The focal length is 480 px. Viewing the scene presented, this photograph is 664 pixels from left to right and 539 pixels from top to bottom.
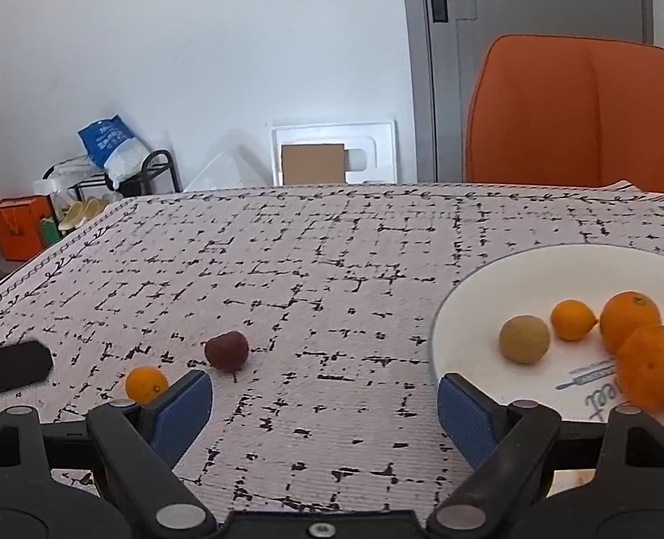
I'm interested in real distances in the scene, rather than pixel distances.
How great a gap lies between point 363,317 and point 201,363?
0.345 feet

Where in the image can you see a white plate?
(470, 290)

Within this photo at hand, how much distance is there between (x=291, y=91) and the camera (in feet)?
5.503

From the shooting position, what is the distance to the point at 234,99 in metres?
1.741

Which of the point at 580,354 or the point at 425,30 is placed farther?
the point at 425,30

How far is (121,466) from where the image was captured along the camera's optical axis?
0.066 m

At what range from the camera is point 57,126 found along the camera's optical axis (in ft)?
6.446

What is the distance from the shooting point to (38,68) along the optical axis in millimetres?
1824

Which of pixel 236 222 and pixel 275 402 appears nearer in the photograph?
pixel 275 402

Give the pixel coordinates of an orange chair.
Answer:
(600, 112)

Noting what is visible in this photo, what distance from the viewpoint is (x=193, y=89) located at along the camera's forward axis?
5.763ft

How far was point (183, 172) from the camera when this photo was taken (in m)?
1.942

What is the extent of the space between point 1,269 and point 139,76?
1.399m

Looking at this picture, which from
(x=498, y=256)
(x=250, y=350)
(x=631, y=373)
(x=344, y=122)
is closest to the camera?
(x=631, y=373)

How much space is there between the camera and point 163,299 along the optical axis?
34.4 cm

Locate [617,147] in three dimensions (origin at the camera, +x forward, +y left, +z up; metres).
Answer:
(0.659, -0.465, 0.196)

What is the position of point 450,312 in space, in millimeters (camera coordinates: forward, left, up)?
(237, -60, -22)

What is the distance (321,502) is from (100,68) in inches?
83.50

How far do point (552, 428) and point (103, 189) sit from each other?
2.118 metres
